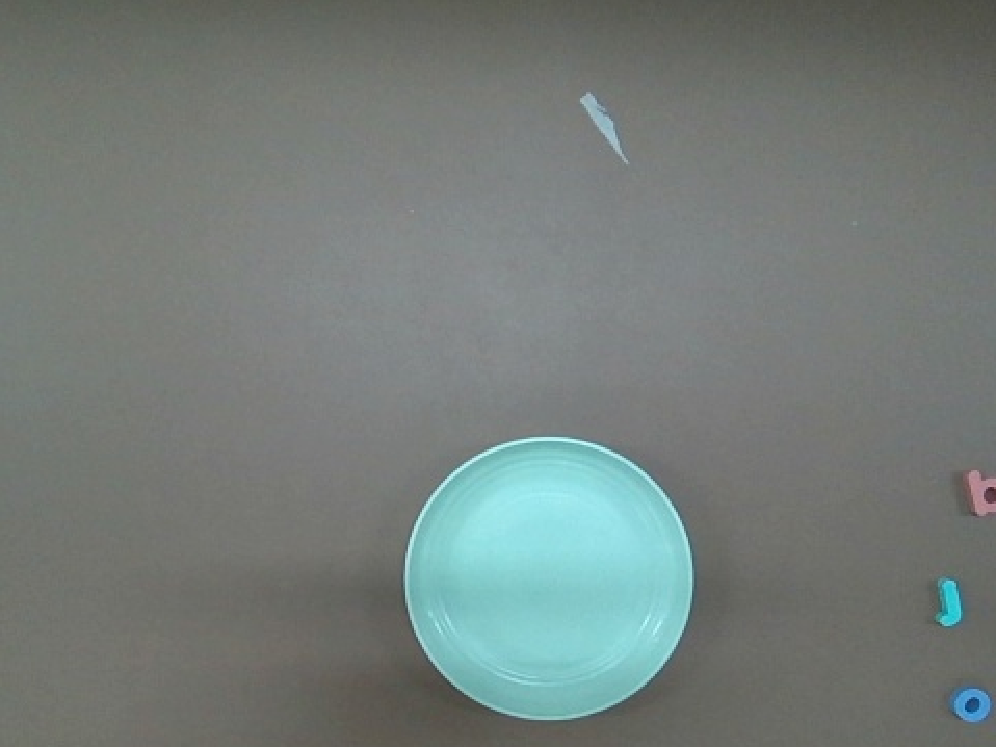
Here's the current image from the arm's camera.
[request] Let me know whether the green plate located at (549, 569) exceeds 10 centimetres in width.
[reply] yes
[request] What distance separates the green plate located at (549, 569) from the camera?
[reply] Estimated at 57.2 centimetres.
